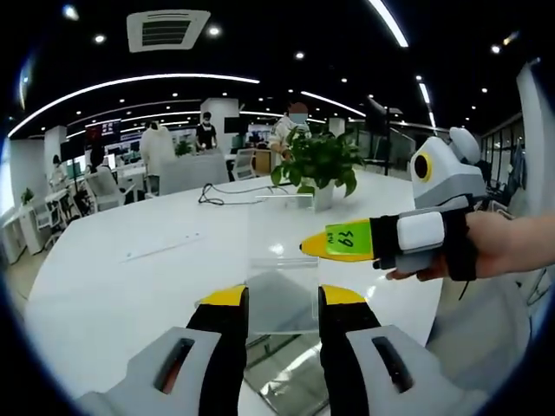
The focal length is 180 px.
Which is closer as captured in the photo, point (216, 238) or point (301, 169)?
point (216, 238)

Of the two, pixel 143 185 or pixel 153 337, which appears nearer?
pixel 153 337

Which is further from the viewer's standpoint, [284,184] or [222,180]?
[222,180]

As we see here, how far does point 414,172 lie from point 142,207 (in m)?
1.012

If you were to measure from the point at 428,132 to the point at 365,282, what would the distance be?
5842 millimetres

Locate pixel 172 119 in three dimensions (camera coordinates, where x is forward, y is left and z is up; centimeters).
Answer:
(457.5, 349.0, 280.0)

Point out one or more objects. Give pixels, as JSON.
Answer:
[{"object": "open plastic box", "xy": [286, 373]}, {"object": "white desk", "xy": [130, 277]}, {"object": "clear divider", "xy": [279, 251]}]

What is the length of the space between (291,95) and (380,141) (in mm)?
4024

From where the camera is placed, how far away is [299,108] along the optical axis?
55.68 inches

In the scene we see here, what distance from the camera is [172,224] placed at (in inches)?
22.58

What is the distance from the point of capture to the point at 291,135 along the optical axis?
68.3 cm

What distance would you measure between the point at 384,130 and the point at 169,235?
6.810 ft

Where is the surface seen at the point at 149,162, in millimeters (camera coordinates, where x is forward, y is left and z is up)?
(1749, 1602, 541)

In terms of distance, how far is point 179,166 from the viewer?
0.993 metres

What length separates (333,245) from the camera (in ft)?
0.401

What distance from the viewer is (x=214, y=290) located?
0.309 m

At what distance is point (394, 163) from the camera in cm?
430.4

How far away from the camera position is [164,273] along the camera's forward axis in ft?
1.093
